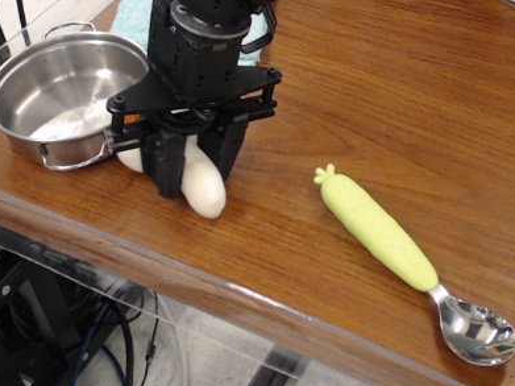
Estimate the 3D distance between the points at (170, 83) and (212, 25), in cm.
4.9
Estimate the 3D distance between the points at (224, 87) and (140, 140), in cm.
5.1
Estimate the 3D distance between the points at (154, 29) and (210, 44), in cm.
4.3
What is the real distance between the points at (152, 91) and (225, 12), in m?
0.063
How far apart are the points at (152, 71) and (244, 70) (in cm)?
5.1
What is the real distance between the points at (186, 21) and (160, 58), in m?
0.043
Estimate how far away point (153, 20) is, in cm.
41.6
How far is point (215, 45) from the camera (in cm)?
39.6
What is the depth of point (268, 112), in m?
0.464
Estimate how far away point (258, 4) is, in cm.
38.7
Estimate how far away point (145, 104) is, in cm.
40.1
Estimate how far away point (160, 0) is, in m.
0.406
